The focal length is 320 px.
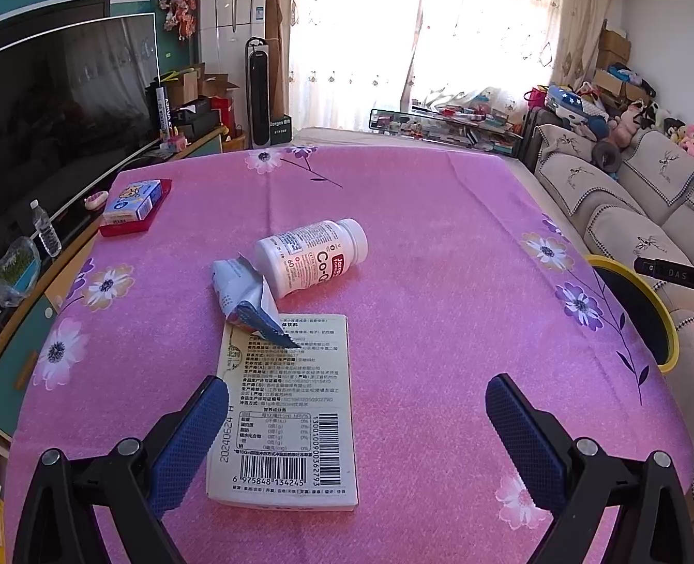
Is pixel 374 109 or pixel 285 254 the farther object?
pixel 374 109

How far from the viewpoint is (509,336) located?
23.2cm

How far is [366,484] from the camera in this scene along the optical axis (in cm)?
15.0

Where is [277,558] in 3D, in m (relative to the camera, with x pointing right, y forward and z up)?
(-0.037, 0.115, -0.141)

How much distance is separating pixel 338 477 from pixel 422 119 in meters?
2.65

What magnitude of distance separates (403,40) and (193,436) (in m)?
2.92

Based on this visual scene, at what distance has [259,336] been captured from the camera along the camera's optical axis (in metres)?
0.18

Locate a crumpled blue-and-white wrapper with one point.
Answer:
[242, 295]

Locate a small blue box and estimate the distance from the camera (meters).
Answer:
[131, 199], 0.307 meters

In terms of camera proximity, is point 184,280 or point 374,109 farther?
point 374,109

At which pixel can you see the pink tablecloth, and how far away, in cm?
(434, 313), 24.6 cm

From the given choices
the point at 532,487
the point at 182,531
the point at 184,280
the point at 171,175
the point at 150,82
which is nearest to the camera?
the point at 532,487

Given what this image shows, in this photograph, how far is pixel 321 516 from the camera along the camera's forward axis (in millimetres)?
135

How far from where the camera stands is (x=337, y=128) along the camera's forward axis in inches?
103.46

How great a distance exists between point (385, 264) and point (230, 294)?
141 millimetres

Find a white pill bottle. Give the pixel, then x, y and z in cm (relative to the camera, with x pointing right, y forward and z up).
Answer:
(312, 257), at (-2.5, 22.8, 1.8)

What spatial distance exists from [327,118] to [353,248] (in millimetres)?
2733

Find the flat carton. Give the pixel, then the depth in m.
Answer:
(285, 407), 0.152 m

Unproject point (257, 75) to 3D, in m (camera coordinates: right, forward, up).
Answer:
(-0.639, 1.865, 1.473)

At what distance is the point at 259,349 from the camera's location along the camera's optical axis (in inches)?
6.98

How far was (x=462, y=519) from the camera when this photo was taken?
5.23 inches

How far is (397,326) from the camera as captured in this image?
23.5cm
